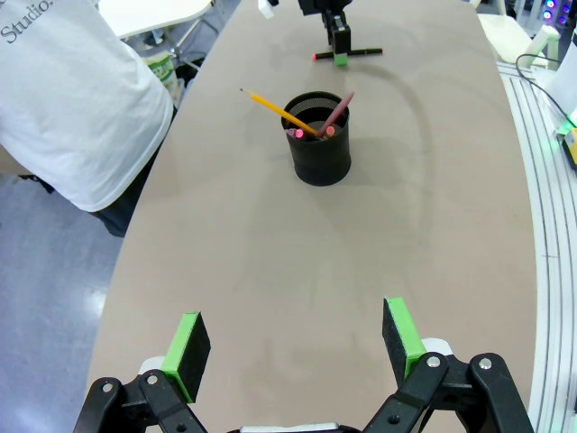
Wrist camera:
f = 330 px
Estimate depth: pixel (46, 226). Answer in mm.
1810 mm

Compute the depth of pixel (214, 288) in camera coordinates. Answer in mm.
419 mm

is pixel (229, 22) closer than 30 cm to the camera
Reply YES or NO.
NO

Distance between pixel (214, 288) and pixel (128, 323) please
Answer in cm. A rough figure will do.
15 cm

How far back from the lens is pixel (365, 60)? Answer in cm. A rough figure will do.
54 cm

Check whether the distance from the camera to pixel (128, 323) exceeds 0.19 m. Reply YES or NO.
YES

